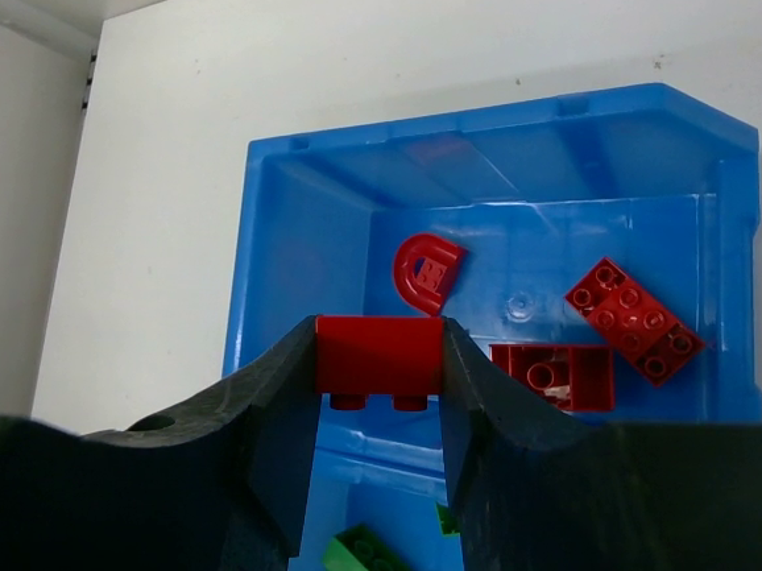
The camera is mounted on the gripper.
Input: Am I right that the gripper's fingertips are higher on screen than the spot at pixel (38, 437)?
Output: Yes.
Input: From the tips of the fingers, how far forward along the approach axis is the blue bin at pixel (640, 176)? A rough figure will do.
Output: 5 in.
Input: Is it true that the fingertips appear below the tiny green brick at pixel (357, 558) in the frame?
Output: No.
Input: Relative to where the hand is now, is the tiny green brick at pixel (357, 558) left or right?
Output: Left.
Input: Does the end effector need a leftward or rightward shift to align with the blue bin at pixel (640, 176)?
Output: Right.
